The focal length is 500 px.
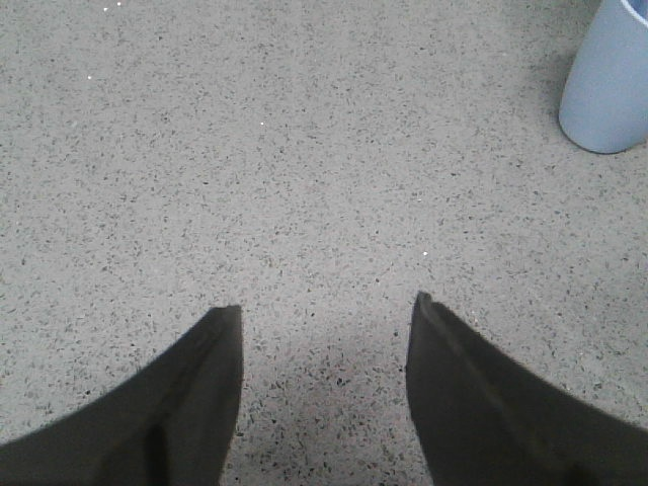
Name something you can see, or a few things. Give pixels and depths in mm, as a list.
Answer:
- blue cup [610, 81]: 286 mm

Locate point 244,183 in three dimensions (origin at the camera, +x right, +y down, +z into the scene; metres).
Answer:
(-0.053, -0.024, 0.328)

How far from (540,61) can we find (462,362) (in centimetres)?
36.0

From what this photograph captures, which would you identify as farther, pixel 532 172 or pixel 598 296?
pixel 532 172

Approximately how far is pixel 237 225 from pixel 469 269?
0.145 metres

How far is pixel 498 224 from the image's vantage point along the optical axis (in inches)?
12.38

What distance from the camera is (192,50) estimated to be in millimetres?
387

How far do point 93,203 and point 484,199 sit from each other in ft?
0.824

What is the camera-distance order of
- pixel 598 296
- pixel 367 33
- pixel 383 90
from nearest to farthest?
pixel 598 296, pixel 383 90, pixel 367 33

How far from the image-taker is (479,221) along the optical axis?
31.5 centimetres

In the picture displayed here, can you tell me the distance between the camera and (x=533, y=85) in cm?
37.2

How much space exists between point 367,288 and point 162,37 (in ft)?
0.850

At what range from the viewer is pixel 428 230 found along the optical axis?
1.023 ft

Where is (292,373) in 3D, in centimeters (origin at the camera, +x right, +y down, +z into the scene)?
(-1.8, 8.2, 26.8)

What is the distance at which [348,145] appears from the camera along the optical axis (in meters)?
0.344

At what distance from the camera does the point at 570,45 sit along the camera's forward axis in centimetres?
39.4

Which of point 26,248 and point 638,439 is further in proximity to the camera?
point 26,248

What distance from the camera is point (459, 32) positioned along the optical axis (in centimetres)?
40.0
